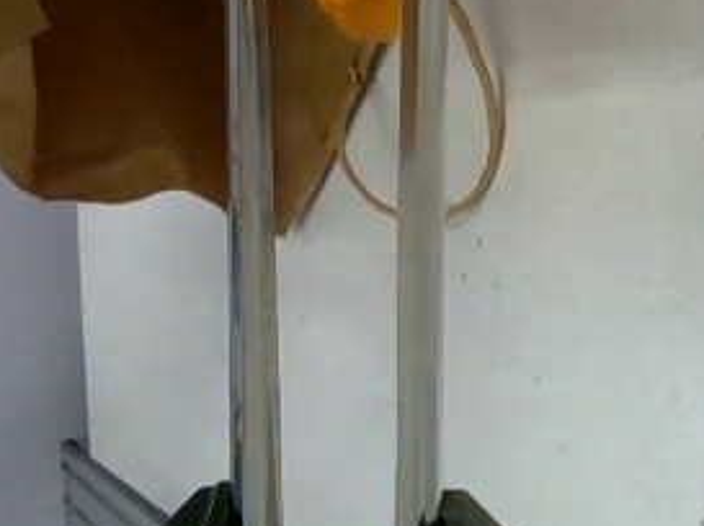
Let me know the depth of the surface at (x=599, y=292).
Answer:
about 302 millimeters
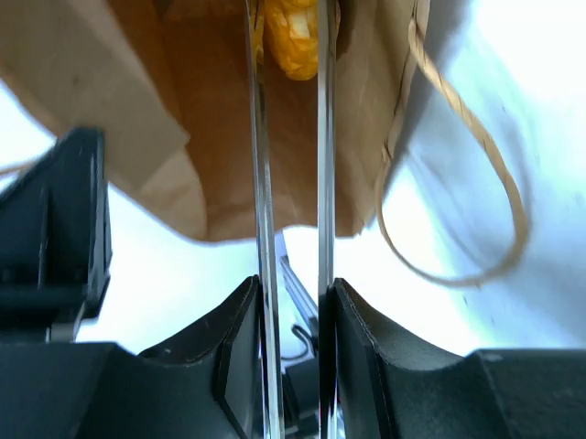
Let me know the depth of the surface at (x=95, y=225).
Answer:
about 176 millimeters
